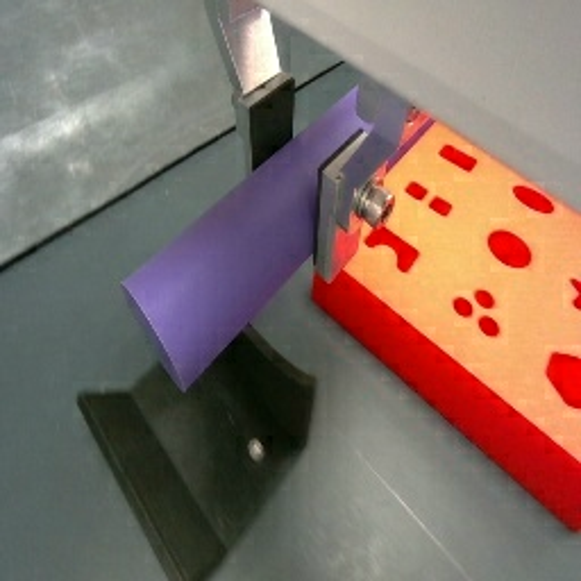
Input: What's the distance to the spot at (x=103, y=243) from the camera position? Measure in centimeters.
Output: 35.7 cm.
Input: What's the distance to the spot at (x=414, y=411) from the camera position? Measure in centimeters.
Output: 27.7 cm.
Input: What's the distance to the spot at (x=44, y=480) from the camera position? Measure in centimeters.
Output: 24.4 cm.
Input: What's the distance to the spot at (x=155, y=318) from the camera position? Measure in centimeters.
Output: 10.7 cm.
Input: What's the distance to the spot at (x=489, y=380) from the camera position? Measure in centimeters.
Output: 23.5 cm.
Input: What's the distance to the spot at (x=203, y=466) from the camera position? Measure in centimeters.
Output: 24.4 cm.
